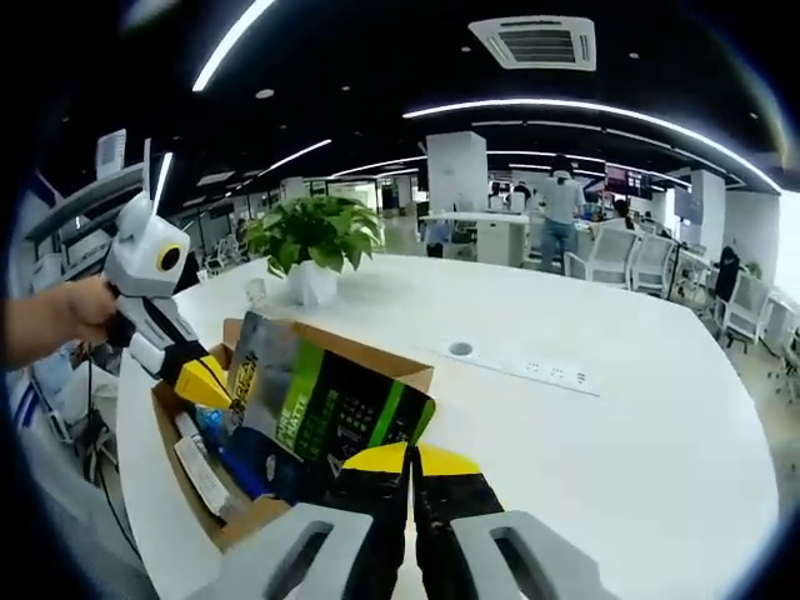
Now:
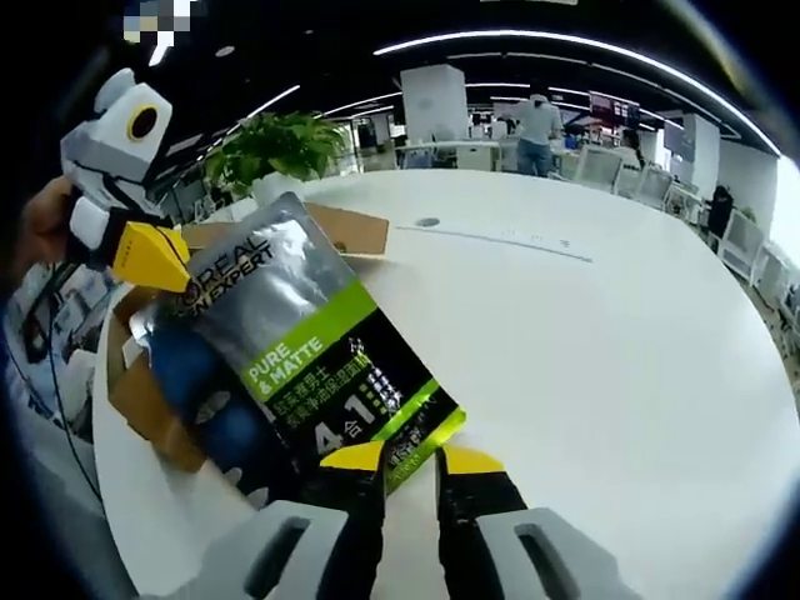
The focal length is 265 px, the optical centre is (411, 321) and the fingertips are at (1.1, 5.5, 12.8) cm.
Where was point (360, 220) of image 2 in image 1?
[406, 364]
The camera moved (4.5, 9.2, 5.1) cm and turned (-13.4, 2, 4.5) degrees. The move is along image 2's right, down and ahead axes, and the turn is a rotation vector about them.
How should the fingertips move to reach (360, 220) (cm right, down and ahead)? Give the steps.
In image 1: (406, 364)
Lens distortion: too large to triangulate
Depth by eye ~ 24.1 cm
Right of the camera ~ -4.9 cm
Down from the camera ~ -9.8 cm
Offset = (right, down, depth) - fingertips = (-4.9, -9.8, 24.1) - (1.1, 5.5, 12.8) = (-6.0, -15.3, 11.3) cm
Between the fingers? no
